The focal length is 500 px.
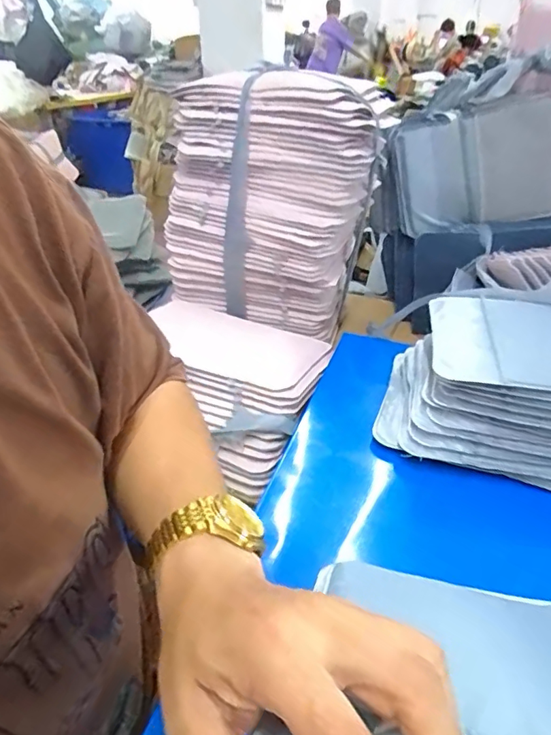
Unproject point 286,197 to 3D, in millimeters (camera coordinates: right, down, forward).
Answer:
(18, -279, 823)

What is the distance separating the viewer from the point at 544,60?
106.4 centimetres

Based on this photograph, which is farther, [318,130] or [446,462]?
[318,130]

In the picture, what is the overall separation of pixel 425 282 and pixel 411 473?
601mm

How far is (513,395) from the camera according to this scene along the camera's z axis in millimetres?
539

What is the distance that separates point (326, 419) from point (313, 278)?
0.969ft

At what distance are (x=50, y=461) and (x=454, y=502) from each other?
1.551ft

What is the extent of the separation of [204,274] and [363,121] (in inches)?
15.09

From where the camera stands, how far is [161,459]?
364 millimetres

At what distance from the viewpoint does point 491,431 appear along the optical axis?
563 mm

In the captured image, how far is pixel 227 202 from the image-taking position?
0.859 meters

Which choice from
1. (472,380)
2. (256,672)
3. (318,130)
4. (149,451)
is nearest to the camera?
(256,672)

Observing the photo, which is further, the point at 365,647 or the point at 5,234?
the point at 5,234

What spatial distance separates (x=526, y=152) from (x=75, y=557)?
1.108 meters

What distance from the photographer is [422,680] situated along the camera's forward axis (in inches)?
6.72

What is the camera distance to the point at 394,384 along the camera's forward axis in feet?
2.317

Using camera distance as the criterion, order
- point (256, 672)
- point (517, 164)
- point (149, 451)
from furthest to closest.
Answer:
point (517, 164)
point (149, 451)
point (256, 672)

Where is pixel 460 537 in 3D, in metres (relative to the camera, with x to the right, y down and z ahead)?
(0.216, 0.198, 0.585)

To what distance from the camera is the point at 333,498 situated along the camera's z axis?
55.9 cm

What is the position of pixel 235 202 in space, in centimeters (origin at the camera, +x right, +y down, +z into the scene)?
(-6.9, -28.1, 85.5)

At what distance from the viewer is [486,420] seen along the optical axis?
22.06 inches

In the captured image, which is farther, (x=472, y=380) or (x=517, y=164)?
(x=517, y=164)

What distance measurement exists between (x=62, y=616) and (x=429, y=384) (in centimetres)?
47.1
